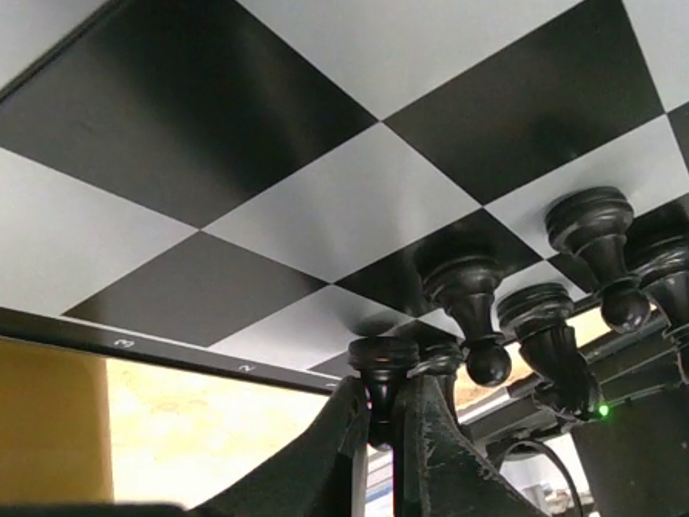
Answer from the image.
Can you tell if the spot at (x=48, y=343) is closer to the camera than the spot at (x=239, y=84)? no
How far is the spot at (x=262, y=476) from me, looking through this camera, in mm? Just the number. 89
Along the viewing direction, how far away is the spot at (x=181, y=446), in mm? Just the number. 251
How far is the spot at (x=406, y=13) from me, looking through this camera, in mm? Just the number. 69
